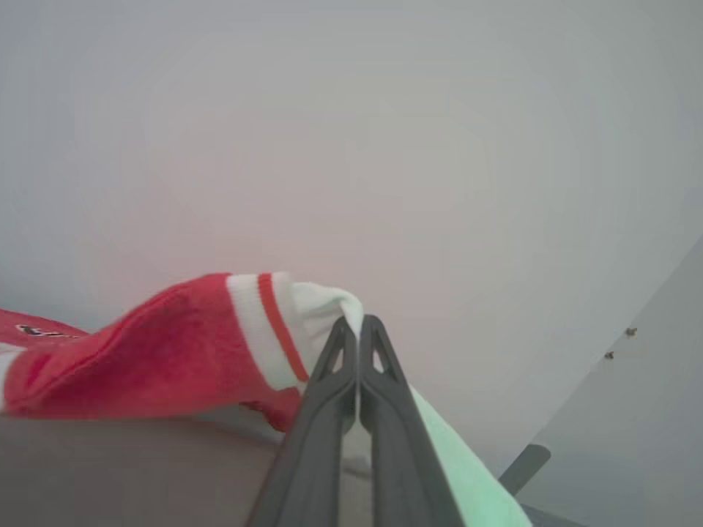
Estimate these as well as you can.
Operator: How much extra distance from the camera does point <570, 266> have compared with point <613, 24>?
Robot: roughly 6.6 cm
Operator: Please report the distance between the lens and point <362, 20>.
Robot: roughly 27.3 cm
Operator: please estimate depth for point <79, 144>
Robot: roughly 38.1 cm
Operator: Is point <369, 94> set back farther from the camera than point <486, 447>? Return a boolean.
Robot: false
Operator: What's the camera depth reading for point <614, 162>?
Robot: roughly 26.4 cm
